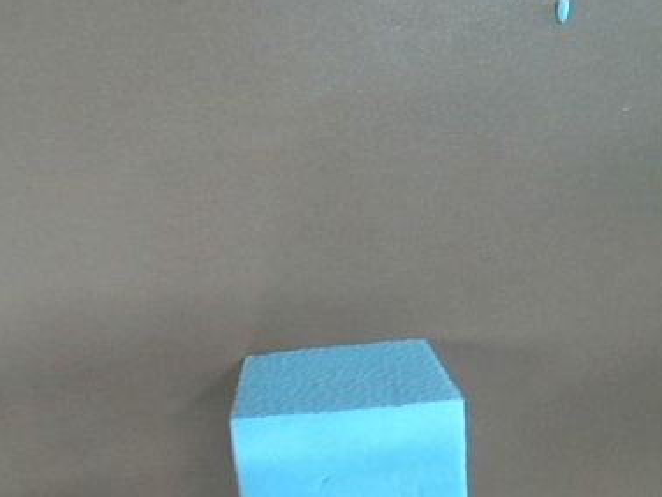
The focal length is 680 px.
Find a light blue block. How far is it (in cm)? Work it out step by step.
Pixel: (347, 432)
Edges: (240, 489), (465, 472)
Apparent size = √((465 − 240)² + (489 − 472)²) = 226 px
Real size ≈ 5.8 cm
Distance from the camera = focal length × real size ÷ apparent size = 680 × 5.8 ÷ 226 = 17.5 cm
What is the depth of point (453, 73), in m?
0.205
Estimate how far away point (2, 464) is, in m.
0.238
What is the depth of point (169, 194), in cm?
21.6
